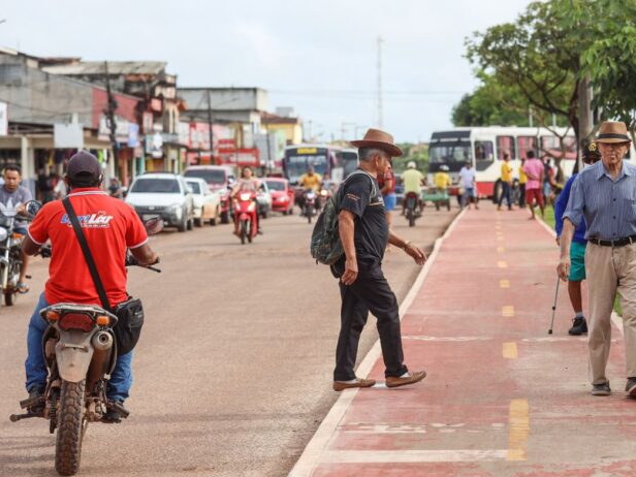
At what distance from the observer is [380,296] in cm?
945

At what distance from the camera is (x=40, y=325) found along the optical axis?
752 centimetres

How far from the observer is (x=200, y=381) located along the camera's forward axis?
10.5 m

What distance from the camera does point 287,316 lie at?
15.1m

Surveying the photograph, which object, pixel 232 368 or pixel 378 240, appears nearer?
pixel 378 240

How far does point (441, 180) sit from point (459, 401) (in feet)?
130

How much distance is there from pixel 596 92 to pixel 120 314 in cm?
1344

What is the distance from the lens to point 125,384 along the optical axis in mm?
7649

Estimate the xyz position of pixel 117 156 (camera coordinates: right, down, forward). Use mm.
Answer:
(-10998, -4497, 74781)

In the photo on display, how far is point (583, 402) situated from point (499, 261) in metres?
12.7

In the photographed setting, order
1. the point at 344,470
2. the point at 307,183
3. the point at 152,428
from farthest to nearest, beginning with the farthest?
1. the point at 307,183
2. the point at 152,428
3. the point at 344,470

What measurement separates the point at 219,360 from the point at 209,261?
12.6 metres

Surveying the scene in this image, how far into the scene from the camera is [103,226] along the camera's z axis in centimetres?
741

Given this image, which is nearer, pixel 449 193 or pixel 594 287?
pixel 594 287

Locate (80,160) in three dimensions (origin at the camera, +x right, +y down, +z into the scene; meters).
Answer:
(-1.32, -0.43, 7.59)

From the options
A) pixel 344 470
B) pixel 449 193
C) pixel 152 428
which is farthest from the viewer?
pixel 449 193

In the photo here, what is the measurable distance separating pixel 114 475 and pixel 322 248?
8.94 feet

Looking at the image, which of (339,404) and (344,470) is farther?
(339,404)

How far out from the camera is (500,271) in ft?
64.6

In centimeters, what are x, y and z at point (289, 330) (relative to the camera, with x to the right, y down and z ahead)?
(-29, 93, 1374)

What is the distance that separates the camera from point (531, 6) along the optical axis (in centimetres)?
4663

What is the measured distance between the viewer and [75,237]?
7.36 meters

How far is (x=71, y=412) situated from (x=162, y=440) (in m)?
1.21
